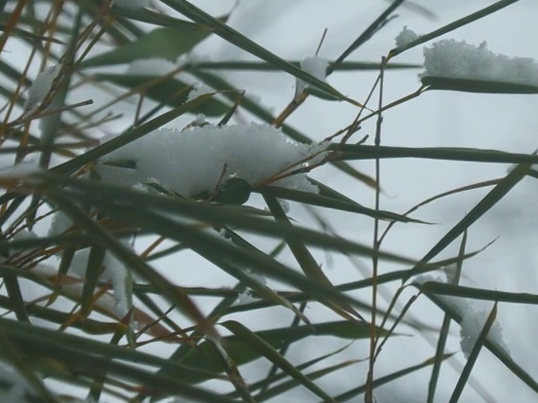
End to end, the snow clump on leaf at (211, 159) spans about 0.081 meters.
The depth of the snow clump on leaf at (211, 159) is 0.519 meters.
